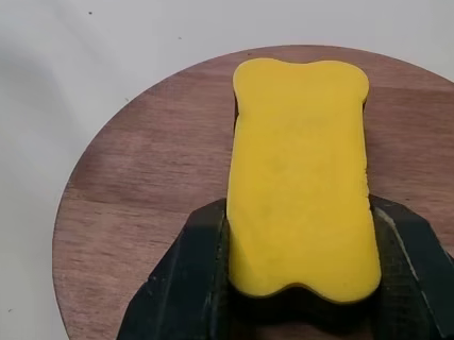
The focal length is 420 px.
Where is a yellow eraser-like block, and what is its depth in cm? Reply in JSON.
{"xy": [300, 217], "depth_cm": 8.5}
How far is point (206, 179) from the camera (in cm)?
11.6
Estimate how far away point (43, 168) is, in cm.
13.5
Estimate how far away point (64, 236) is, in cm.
10.7
